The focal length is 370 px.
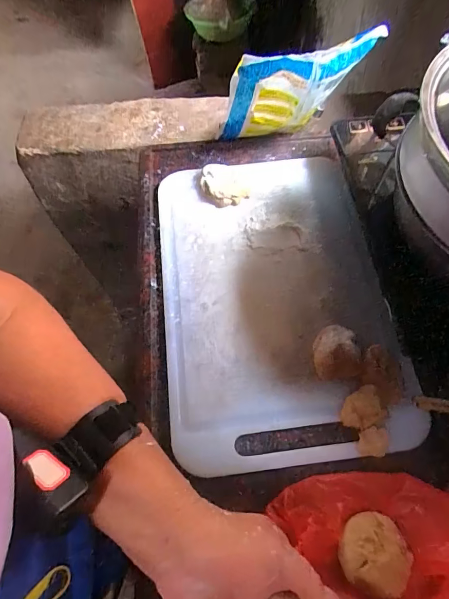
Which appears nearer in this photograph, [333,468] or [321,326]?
[333,468]

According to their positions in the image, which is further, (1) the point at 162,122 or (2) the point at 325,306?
(1) the point at 162,122

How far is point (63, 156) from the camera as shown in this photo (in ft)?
2.262

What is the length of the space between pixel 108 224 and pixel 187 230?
40.0 centimetres

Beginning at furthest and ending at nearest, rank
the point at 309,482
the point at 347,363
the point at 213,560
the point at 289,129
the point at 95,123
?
the point at 95,123, the point at 289,129, the point at 347,363, the point at 309,482, the point at 213,560

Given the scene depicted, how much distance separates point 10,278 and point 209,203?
11.95 inches

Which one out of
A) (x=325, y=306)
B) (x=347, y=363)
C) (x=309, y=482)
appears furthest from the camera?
(x=325, y=306)

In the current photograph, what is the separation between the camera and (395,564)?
318 mm

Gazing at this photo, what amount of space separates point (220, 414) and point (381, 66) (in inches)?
40.35

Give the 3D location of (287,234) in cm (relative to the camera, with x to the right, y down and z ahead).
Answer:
(8.8, -9.0, 51.4)

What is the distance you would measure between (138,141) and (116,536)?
636 millimetres

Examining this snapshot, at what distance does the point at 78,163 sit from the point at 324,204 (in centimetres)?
47.3

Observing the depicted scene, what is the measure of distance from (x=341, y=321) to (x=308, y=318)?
4.0cm

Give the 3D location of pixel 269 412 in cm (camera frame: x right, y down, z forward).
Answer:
(5.1, 12.6, 41.2)

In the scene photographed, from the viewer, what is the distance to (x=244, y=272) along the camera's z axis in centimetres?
49.1

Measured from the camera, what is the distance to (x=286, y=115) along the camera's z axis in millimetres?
564

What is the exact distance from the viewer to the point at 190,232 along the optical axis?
51.9 cm

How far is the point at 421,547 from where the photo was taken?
1.114 ft

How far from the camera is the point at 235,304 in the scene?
1.532 feet

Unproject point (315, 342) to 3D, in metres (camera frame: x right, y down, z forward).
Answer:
(0.107, 0.051, 0.437)

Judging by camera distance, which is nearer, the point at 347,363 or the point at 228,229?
the point at 347,363

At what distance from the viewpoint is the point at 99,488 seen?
25.4 centimetres

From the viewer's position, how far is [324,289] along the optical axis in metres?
0.474
